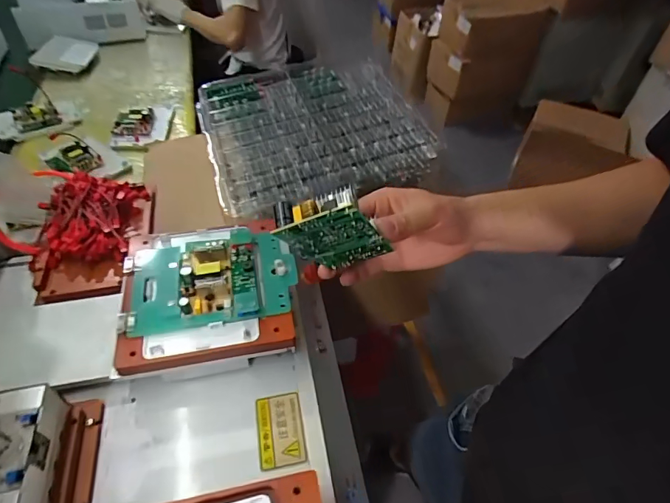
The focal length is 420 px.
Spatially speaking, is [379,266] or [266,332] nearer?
[379,266]

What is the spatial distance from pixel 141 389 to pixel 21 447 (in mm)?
131

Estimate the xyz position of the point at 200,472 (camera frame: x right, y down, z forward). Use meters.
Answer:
(-0.145, 0.238, 0.459)

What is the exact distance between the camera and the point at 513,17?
2.049 m

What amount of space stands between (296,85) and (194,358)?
608 millimetres

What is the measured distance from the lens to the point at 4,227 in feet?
2.548

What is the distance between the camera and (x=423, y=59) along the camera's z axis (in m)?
2.425

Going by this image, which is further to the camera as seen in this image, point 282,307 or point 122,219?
point 122,219

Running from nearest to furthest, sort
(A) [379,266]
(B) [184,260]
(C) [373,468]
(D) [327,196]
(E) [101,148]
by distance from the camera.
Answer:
(D) [327,196]
(A) [379,266]
(B) [184,260]
(E) [101,148]
(C) [373,468]

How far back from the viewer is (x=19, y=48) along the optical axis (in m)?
1.308

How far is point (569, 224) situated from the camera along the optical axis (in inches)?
15.79

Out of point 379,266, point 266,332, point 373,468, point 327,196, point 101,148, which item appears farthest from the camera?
point 373,468

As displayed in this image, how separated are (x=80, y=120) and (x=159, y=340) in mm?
915

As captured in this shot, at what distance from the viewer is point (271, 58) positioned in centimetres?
153.9

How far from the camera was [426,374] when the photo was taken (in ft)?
4.648

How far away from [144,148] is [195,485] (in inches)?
30.90

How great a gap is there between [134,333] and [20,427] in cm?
12.9

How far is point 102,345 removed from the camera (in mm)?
521

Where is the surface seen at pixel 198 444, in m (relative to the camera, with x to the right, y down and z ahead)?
(-0.152, 0.215, 0.474)

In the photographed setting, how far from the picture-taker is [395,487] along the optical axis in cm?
123.5

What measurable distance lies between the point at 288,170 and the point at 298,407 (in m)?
0.387

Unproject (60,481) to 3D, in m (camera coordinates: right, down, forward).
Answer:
(-0.274, 0.229, 0.427)

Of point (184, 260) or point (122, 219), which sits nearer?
point (184, 260)
